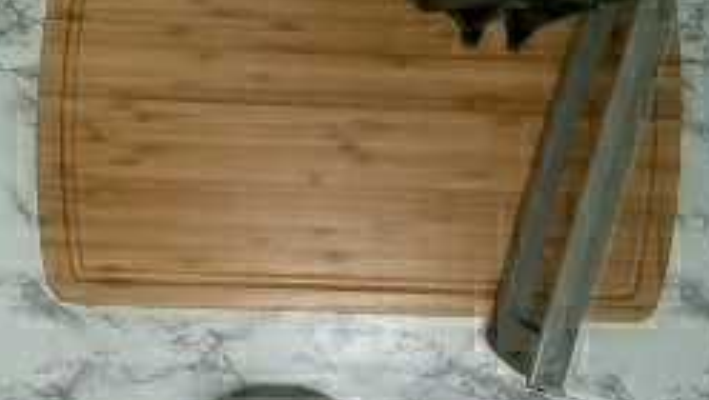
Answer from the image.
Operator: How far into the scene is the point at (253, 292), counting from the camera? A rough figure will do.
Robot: 57 cm
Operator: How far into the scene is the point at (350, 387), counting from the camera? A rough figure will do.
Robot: 58 cm
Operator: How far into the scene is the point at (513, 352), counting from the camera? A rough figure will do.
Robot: 53 cm
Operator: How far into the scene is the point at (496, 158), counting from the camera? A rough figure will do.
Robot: 58 cm
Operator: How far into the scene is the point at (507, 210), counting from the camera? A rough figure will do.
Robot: 58 cm
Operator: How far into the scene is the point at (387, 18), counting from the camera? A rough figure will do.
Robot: 59 cm
